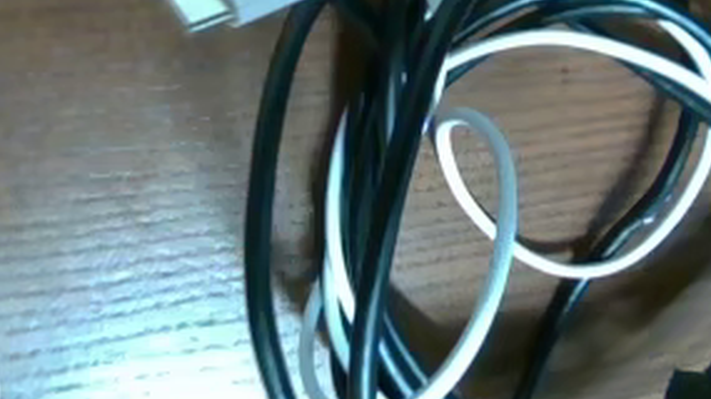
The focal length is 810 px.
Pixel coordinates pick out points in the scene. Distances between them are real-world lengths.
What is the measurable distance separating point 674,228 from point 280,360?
0.12 metres

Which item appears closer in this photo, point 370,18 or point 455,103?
point 370,18

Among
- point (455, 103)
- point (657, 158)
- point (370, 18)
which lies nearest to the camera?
point (370, 18)

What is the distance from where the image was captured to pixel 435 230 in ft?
0.62

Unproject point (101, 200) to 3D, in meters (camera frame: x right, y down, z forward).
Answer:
(-0.051, 0.000, 0.163)

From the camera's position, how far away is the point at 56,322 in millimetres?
166

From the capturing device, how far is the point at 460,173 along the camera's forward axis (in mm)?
185

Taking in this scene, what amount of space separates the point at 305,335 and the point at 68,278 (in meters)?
0.05

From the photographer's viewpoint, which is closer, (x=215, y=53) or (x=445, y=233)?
(x=215, y=53)

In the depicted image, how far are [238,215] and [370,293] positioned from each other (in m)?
0.05

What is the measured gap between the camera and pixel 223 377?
0.18 m

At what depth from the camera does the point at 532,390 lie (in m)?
0.20

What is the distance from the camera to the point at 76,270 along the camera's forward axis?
6.48 inches

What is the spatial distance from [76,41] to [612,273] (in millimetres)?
130

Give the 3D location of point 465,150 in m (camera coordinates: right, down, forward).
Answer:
(0.025, -0.011, 0.186)

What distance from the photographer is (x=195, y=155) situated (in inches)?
6.57

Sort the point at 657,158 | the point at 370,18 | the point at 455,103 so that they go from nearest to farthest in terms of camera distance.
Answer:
the point at 370,18 < the point at 455,103 < the point at 657,158

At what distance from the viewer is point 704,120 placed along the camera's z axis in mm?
187

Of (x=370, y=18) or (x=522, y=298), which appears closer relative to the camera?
(x=370, y=18)

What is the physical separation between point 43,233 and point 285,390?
0.06 meters

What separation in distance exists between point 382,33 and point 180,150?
4.8cm

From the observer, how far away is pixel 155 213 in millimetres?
167

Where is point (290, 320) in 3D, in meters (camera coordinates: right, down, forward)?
(-0.014, 0.026, 0.181)
